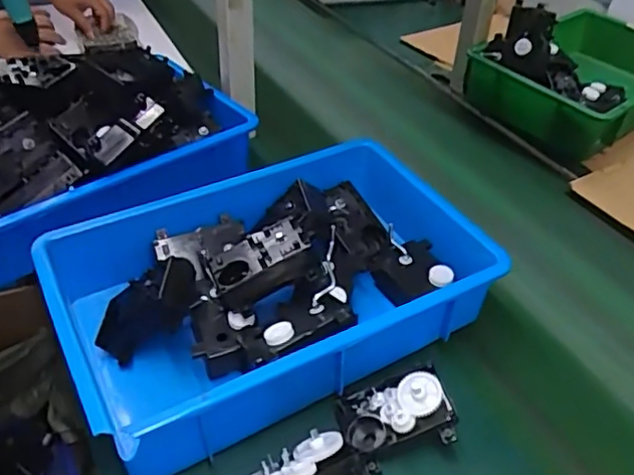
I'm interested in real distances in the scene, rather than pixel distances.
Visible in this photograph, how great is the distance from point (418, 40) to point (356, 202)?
62.2 cm

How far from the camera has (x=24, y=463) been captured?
1164 mm

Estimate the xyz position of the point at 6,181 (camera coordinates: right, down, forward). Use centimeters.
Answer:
(-35.0, -6.4, 68.2)

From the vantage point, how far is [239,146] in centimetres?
82.2

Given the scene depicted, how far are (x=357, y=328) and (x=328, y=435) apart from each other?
9.2cm

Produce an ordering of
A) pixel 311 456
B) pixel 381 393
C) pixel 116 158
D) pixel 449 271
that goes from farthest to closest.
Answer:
pixel 116 158 → pixel 449 271 → pixel 381 393 → pixel 311 456

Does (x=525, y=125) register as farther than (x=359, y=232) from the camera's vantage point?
Yes

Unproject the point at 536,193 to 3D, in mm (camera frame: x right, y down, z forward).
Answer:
(331, -66, 874)

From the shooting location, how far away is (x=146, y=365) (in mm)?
612

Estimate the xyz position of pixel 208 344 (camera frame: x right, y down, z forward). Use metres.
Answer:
(-0.105, 0.104, 0.585)

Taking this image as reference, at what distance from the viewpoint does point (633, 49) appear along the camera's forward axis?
42.79 inches

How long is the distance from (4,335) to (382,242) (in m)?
0.849

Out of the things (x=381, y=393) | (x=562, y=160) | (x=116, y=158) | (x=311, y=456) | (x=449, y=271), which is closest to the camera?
(x=311, y=456)

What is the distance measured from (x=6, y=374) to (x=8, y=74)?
0.637 metres

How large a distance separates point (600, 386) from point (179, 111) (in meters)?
0.590

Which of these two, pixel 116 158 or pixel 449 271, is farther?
pixel 116 158

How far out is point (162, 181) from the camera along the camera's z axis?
74.7 centimetres

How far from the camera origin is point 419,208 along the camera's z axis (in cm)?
68.2

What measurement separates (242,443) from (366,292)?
231mm

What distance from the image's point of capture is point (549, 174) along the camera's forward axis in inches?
34.94

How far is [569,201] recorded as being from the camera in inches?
33.26

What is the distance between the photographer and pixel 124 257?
674 millimetres

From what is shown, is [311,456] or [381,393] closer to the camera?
[311,456]
